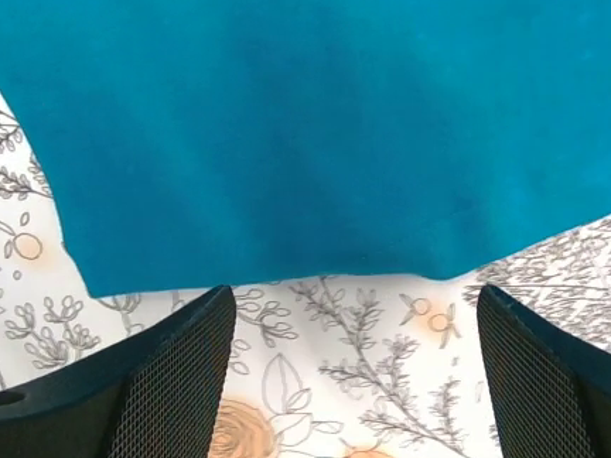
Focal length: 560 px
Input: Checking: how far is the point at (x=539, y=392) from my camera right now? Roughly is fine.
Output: Somewhere near 9 cm.
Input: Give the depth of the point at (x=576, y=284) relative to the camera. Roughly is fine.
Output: The camera is 18 cm from the point at (x=576, y=284).
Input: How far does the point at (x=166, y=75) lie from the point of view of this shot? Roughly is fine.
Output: Looks like 16 cm.
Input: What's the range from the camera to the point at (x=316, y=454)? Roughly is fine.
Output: I'd estimate 21 cm.
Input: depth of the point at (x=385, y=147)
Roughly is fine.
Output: That's 16 cm.
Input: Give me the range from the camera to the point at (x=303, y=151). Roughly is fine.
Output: 17 cm from the camera.
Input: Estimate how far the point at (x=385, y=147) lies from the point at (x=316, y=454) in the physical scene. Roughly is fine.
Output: 12 cm or so.
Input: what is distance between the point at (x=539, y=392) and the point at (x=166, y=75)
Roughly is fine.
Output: approx 13 cm
